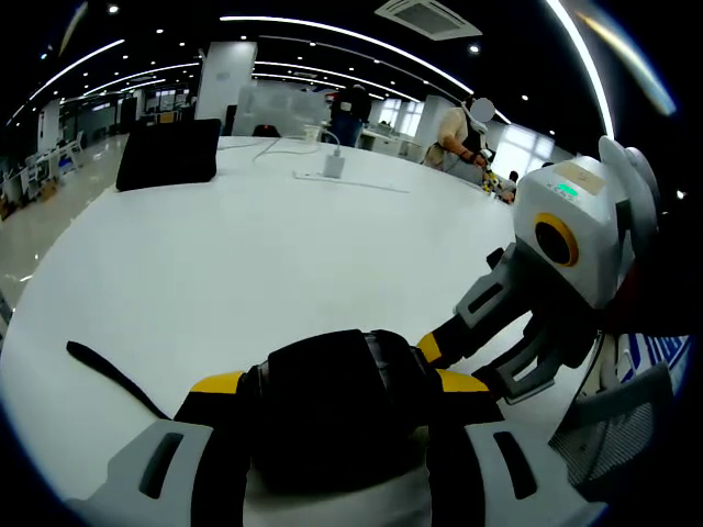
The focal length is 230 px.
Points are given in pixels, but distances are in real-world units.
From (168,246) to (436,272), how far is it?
0.347 m

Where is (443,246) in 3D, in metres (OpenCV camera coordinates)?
(0.168, -0.037, 0.381)

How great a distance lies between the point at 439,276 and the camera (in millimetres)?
301

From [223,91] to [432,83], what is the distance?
4.747m

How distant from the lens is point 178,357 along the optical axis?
129mm

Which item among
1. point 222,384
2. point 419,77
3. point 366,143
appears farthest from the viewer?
point 419,77

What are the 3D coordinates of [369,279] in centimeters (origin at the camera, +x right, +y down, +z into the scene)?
(2.5, 1.3, 25.8)

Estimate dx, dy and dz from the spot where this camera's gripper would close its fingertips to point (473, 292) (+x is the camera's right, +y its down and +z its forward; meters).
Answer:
(0.084, -0.041, 0.027)

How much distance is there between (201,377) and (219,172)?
45.2 centimetres

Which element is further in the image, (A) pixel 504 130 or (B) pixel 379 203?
(A) pixel 504 130

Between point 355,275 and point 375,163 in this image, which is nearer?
point 355,275

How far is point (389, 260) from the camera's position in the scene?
0.981 ft

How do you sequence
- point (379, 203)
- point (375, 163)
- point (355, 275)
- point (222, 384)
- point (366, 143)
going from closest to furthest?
point (222, 384) → point (355, 275) → point (379, 203) → point (375, 163) → point (366, 143)

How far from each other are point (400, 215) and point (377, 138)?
3.276 meters

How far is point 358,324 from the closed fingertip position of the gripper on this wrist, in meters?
0.089

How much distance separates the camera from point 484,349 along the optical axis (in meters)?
0.209

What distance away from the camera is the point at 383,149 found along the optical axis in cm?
327.2

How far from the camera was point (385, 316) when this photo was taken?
21.8 cm

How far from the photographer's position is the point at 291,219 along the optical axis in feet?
1.069

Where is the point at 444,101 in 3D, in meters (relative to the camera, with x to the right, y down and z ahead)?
(2.680, -4.568, 4.794)

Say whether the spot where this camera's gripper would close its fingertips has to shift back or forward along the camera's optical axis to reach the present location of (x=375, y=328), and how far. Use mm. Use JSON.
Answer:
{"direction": "forward", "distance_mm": 88}

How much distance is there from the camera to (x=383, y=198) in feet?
1.654

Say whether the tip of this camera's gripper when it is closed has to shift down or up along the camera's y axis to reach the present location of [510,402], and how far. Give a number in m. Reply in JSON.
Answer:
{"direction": "down", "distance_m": 0.019}

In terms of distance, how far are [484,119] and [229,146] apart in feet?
4.939

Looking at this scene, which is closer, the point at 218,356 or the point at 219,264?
the point at 218,356

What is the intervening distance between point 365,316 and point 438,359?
3.51 inches

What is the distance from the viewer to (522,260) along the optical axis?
120 millimetres
